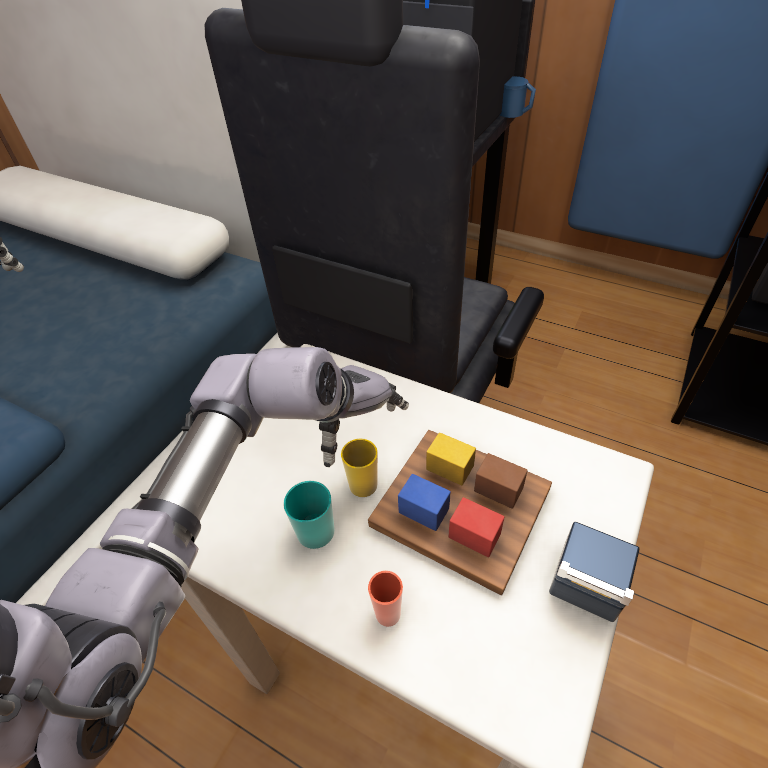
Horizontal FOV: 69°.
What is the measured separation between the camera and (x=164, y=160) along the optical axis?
69.48 inches

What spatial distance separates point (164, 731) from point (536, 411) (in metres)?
1.496

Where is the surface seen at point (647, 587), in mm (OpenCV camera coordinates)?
(748, 578, 1569)

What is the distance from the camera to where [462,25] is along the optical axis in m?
1.466

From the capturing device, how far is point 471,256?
2726mm

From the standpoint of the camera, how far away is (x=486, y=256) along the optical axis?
239.2 centimetres

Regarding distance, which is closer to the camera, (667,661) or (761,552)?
(667,661)

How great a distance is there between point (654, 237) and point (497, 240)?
2.502 ft

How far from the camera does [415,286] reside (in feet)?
3.415

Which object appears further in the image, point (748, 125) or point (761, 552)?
point (748, 125)

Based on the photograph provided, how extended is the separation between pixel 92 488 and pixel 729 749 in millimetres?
1598

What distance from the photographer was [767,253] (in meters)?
1.446

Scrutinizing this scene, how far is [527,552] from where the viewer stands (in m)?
0.813

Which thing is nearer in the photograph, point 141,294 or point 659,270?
point 141,294

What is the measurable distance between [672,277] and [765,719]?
1.752 meters

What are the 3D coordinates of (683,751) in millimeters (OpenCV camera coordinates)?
(705, 865, 1301)

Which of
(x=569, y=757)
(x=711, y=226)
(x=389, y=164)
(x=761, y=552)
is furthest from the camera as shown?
(x=711, y=226)

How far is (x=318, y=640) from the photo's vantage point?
29.20 inches

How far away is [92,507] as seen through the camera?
4.143 ft

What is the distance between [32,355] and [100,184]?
918 mm

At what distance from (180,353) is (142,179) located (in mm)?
847

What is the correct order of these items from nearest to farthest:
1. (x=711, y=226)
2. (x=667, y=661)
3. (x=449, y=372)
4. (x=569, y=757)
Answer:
(x=569, y=757) → (x=449, y=372) → (x=667, y=661) → (x=711, y=226)

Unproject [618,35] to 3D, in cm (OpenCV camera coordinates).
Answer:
(78.0, -116.0, 183.9)
